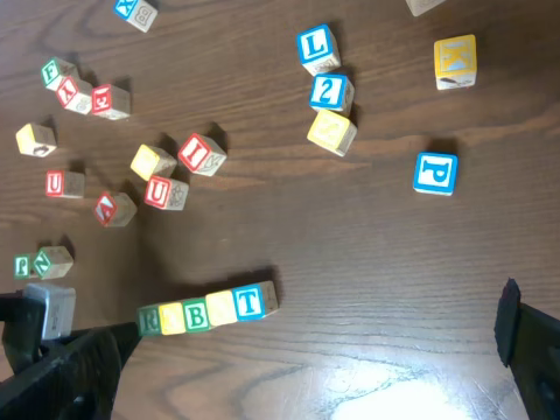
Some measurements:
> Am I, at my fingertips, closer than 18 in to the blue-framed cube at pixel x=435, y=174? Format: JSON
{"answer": true}
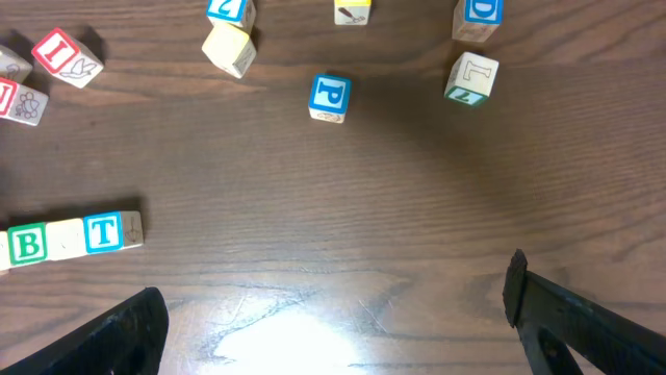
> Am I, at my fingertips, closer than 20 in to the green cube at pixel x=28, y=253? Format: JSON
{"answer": true}
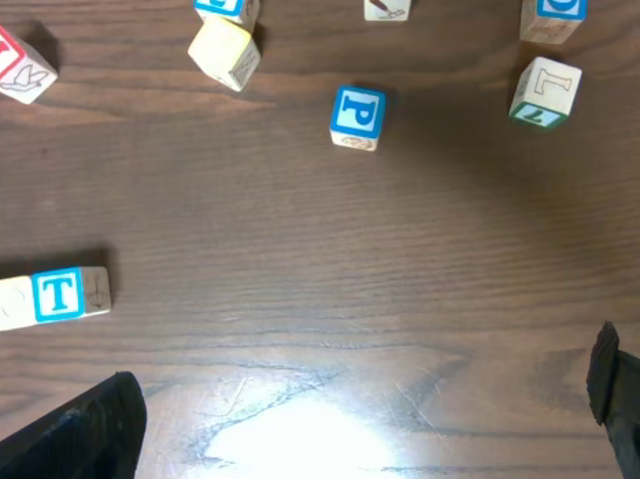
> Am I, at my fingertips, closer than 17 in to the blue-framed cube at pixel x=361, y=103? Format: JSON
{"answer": true}
